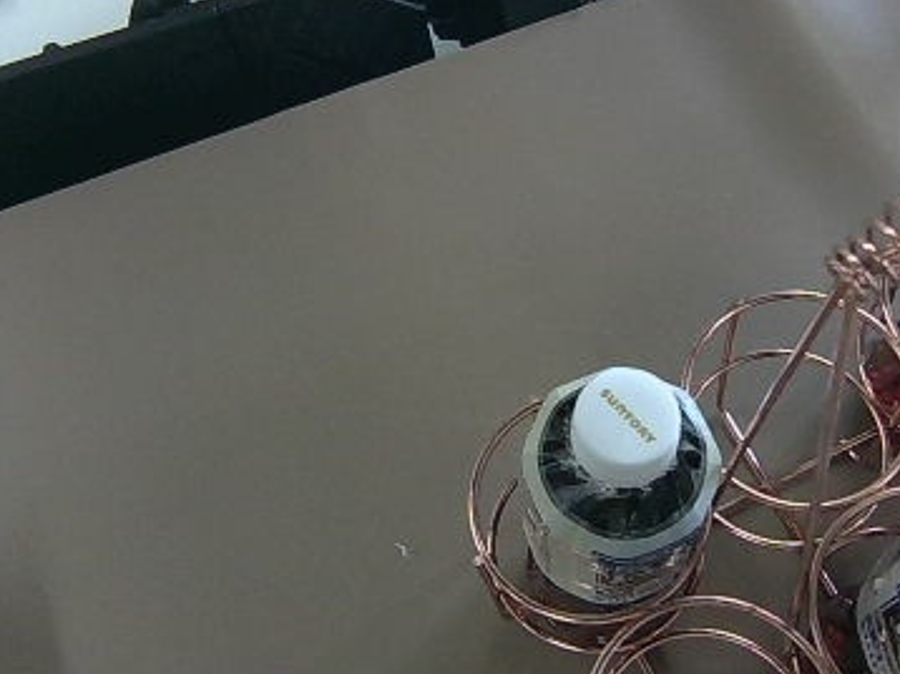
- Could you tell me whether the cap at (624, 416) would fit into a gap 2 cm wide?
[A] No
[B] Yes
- A
